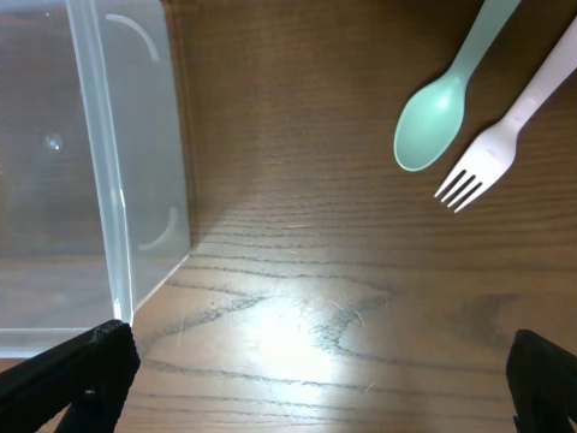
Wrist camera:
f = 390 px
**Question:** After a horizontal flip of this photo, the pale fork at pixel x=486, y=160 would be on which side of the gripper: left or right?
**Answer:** left

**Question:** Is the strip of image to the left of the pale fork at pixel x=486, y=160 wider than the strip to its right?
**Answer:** yes

